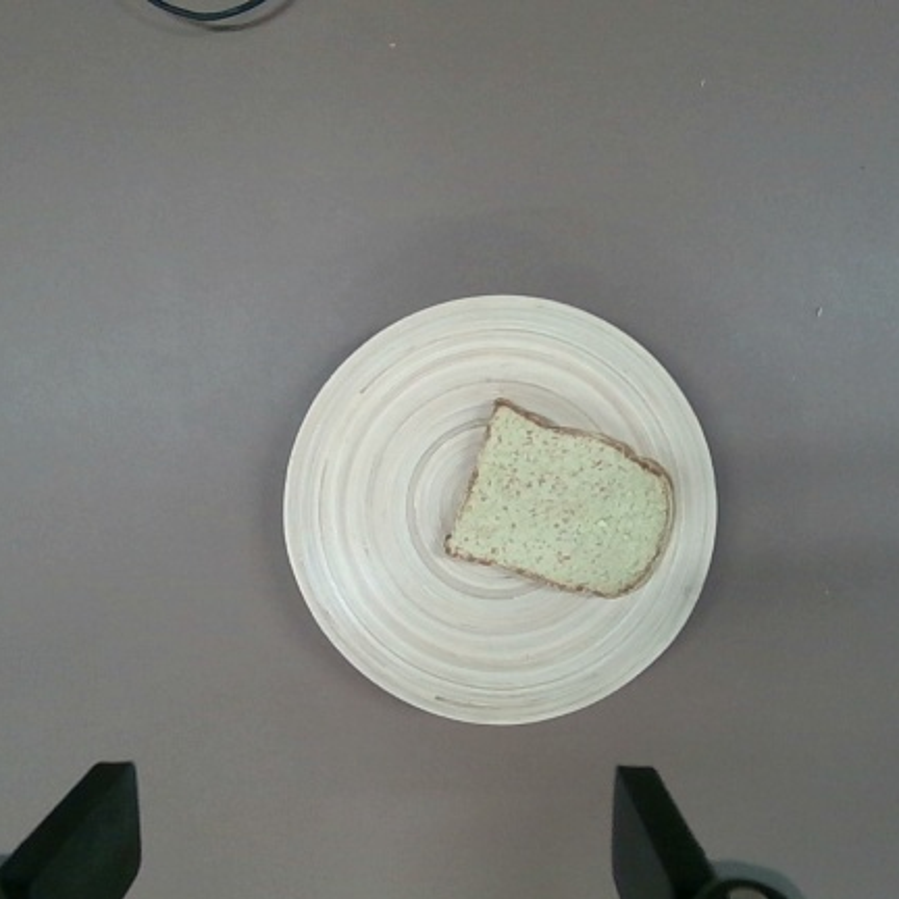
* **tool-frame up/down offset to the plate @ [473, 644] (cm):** 7.6 down
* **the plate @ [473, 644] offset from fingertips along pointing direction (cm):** 42.8
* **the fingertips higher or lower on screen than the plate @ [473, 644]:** lower
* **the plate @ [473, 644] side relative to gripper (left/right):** right
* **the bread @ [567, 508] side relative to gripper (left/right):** right
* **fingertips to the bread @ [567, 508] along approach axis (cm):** 40.7
